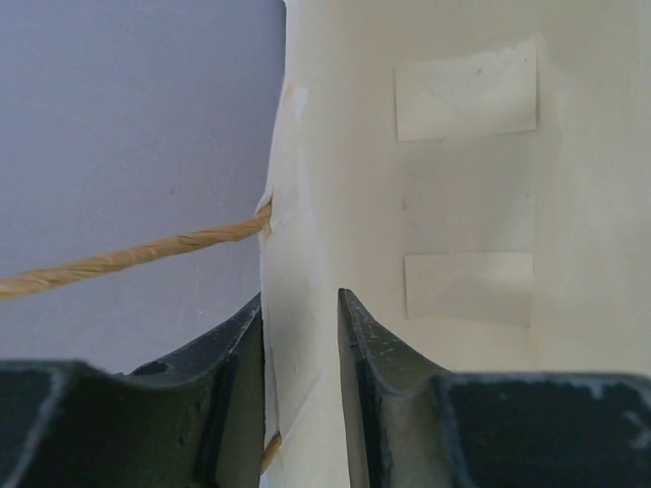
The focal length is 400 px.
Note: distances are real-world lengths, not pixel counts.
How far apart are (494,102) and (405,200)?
0.118 meters

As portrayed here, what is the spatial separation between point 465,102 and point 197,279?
276mm

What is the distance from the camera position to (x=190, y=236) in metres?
0.267

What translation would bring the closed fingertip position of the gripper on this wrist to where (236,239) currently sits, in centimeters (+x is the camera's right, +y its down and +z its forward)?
(-7.0, -2.4, 16.3)

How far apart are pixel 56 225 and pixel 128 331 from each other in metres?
0.070

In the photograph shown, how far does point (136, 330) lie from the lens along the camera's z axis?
22.7 centimetres

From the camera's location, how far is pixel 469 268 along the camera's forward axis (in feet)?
1.273

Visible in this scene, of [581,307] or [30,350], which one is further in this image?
[581,307]

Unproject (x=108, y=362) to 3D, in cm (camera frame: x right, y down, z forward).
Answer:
(-11.5, 6.2, 21.1)

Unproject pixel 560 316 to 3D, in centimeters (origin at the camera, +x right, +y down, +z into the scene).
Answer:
(22.1, 6.5, 36.8)

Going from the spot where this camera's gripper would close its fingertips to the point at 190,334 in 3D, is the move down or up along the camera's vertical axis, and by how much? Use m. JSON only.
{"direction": "down", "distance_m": 0.041}

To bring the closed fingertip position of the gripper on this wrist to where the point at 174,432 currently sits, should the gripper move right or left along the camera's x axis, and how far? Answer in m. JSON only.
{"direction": "left", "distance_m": 0.022}

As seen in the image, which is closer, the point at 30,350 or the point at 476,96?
the point at 30,350

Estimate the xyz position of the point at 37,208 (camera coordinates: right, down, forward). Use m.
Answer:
(-0.131, -0.017, 0.179)

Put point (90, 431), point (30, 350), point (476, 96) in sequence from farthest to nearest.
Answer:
1. point (476, 96)
2. point (30, 350)
3. point (90, 431)

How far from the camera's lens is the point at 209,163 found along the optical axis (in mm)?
289

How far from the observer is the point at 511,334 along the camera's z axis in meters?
0.388

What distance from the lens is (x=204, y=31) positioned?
0.951 ft

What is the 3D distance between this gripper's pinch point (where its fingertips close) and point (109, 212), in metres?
0.138

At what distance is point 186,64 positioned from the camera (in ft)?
0.891

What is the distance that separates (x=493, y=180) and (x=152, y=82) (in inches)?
11.42

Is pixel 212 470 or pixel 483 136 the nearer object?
pixel 212 470

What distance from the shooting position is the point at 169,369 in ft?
0.242

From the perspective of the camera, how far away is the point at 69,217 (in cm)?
19.2

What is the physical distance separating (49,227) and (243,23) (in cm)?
24.5

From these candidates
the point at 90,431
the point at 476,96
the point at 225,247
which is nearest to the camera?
the point at 90,431

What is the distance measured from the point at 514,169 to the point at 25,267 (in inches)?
14.22
